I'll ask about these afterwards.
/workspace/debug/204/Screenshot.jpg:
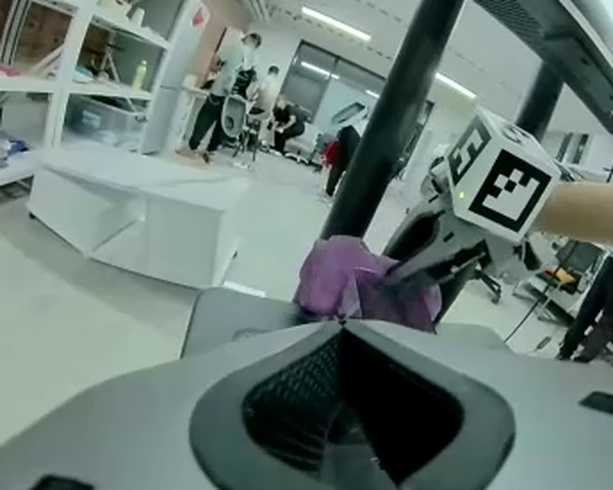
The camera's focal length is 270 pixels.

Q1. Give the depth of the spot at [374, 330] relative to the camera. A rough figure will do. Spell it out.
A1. Ten centimetres

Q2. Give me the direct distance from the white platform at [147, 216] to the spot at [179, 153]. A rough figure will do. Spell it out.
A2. Two hundred sixteen centimetres

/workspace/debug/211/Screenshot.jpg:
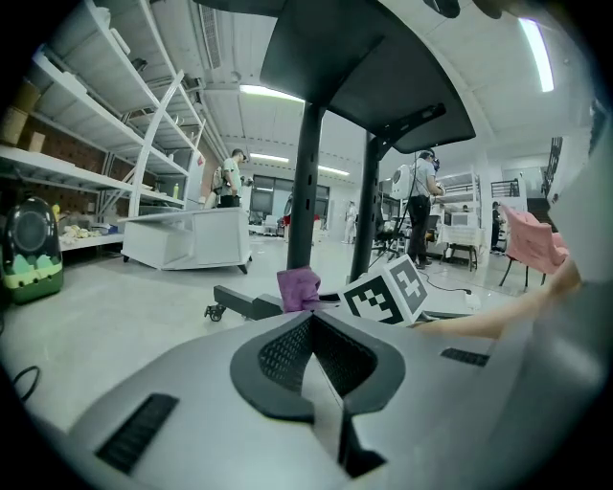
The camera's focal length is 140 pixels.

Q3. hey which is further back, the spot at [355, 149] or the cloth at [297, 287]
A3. The spot at [355, 149]

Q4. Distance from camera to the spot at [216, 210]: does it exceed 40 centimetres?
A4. Yes

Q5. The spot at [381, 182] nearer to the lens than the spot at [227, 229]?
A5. No

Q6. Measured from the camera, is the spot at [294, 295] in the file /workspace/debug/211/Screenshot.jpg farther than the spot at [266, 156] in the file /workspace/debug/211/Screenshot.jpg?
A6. No

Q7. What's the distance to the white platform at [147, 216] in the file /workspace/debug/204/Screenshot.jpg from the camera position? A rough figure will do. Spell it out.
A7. Ninety-seven centimetres

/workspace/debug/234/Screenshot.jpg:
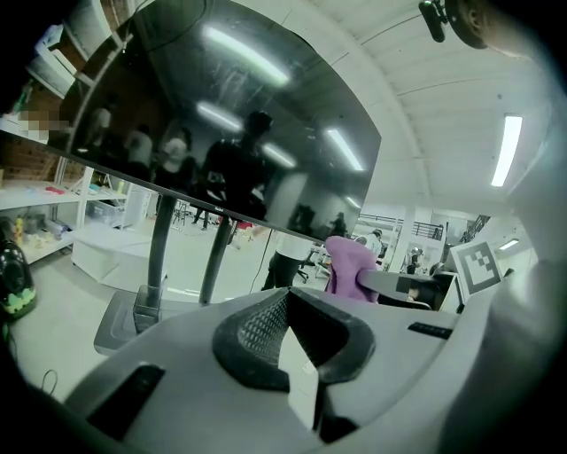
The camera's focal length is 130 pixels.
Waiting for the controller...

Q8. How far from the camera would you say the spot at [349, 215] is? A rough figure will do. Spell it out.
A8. Sixty-one centimetres

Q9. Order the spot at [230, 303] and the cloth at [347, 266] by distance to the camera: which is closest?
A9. The spot at [230, 303]

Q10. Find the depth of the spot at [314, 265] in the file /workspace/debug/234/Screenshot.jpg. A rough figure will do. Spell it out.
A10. Two hundred eighty-six centimetres

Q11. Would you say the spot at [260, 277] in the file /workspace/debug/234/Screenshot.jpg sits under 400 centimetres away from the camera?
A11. Yes

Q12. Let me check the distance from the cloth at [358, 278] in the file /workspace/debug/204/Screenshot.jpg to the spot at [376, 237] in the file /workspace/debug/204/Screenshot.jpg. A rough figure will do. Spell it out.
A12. Two hundred seventy centimetres

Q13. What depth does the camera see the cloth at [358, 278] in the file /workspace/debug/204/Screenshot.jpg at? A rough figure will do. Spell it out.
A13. Twenty-six centimetres

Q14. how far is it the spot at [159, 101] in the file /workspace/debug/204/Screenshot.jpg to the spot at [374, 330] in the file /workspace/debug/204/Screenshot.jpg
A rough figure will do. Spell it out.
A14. Two hundred sixty-three centimetres

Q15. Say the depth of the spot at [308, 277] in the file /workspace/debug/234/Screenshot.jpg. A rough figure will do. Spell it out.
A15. Three hundred eleven centimetres

